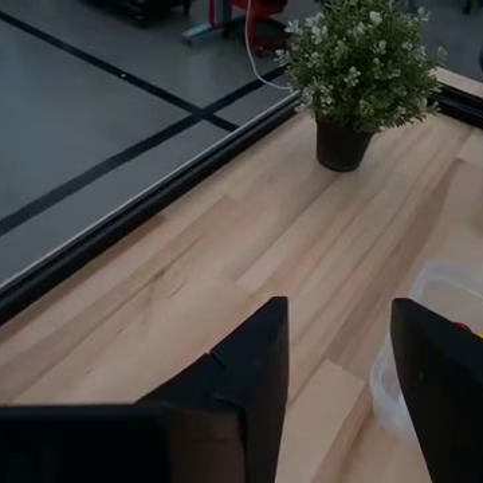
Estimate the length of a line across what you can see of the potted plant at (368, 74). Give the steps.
Real span ~ 14.2 cm
Edges: (302, 101), (424, 52)
Apparent span = sqrt((424 - 302)**2 + (101 - 52)**2) = 131 px
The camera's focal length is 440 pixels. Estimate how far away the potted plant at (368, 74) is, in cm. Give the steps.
Depth = focal length * real span / apparent span = 440 * 14.2 / 131 = 47.7 cm
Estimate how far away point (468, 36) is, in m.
3.68
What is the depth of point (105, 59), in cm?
256.7
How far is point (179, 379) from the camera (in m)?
0.07
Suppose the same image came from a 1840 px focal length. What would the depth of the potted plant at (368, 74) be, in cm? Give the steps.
Depth = focal length * real span / apparent span = 1840 * 14.2 / 131 = 199.5 cm
